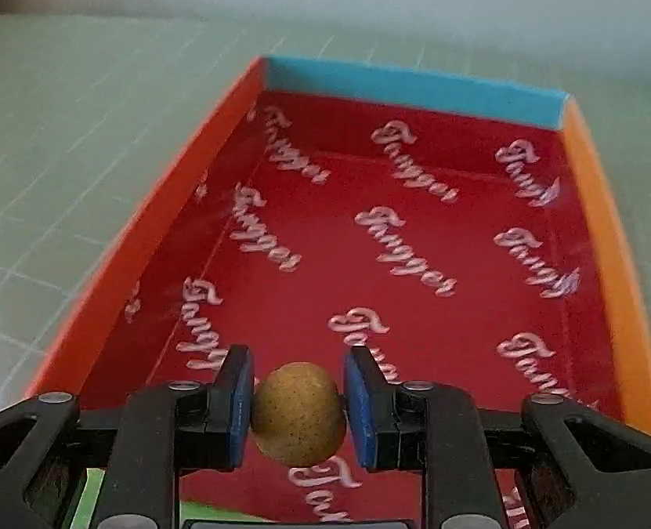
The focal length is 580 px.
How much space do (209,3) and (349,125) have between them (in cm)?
28.7

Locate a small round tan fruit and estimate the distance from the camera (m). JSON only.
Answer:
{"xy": [298, 425], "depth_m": 0.117}

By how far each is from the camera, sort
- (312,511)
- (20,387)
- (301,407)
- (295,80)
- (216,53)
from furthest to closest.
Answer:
1. (216,53)
2. (295,80)
3. (20,387)
4. (312,511)
5. (301,407)

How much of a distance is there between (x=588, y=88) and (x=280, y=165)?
0.263 m

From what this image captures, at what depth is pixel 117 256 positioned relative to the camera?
173 mm

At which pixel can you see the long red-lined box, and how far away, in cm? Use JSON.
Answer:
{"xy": [403, 227], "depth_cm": 27.2}

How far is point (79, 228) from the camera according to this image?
0.864ft

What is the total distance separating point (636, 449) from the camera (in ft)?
0.258

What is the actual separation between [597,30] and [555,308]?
1.003 ft

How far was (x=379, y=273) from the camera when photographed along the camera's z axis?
0.816ft

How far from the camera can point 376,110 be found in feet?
0.963

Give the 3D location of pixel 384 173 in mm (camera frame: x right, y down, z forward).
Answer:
(31, -47, 303)

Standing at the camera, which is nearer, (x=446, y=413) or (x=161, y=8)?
(x=446, y=413)

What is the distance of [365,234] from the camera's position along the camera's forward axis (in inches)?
10.53

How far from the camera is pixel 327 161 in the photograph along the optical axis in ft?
1.014

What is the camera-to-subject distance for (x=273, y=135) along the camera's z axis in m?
0.312

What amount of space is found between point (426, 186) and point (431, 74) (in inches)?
2.26

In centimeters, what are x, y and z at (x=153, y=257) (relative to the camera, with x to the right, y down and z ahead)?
(-6.0, -0.2, 19.9)

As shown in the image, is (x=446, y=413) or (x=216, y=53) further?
(x=216, y=53)
